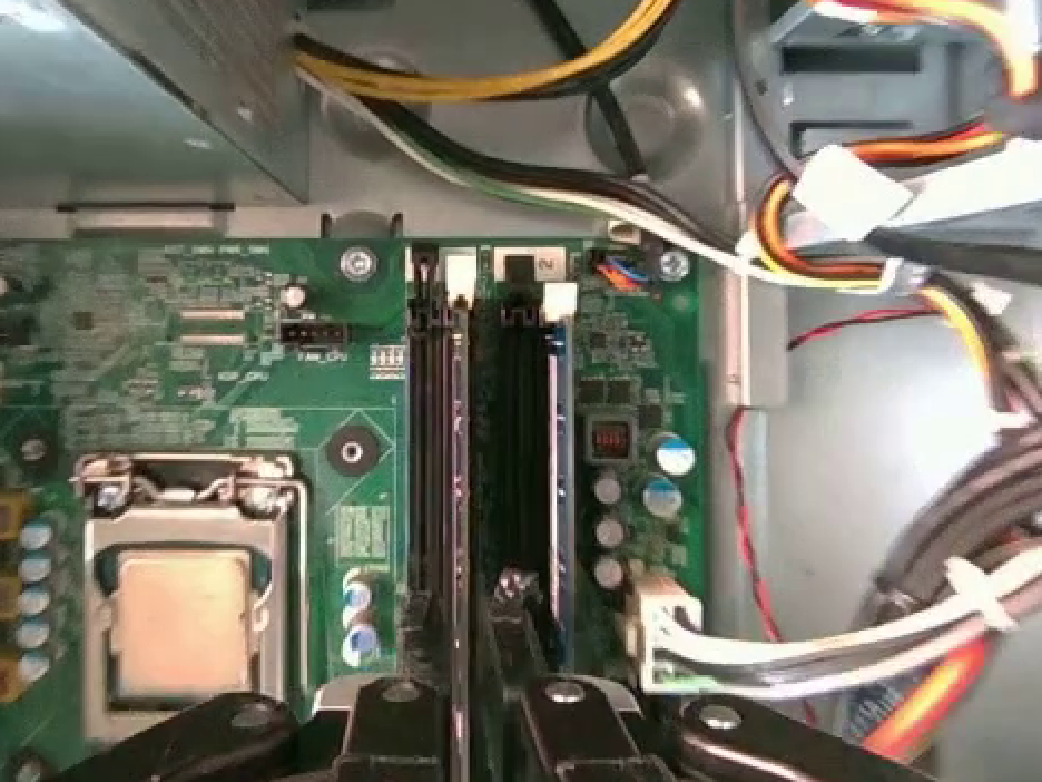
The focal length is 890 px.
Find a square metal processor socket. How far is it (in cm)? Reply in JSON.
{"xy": [183, 598], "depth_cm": 19.8}
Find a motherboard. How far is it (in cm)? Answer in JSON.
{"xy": [45, 495], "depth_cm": 20.4}
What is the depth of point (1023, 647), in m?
0.215
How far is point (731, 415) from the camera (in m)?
0.211
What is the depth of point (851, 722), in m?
0.155
